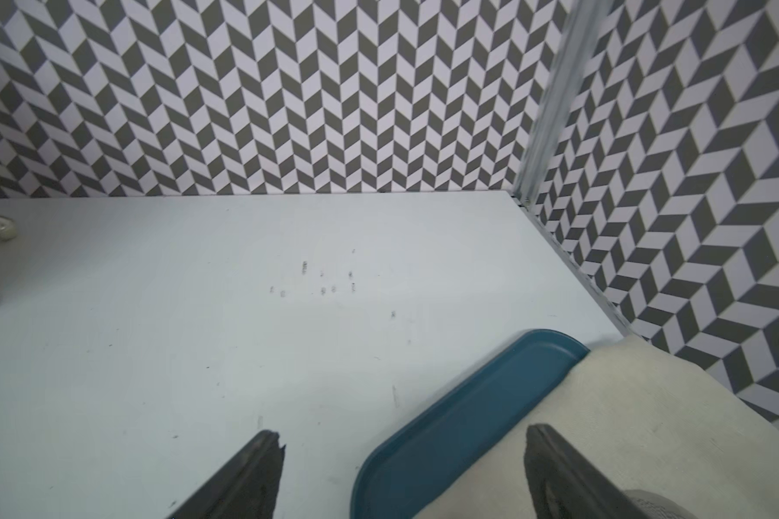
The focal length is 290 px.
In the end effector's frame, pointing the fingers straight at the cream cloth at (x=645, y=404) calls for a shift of 6.7 inches to the right and 2.8 inches down.
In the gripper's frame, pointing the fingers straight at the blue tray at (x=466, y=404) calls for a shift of 2.4 inches to the right and 3.3 inches down.
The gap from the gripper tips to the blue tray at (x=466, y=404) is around 5.2 inches.
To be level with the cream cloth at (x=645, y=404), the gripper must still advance 2.8 inches.
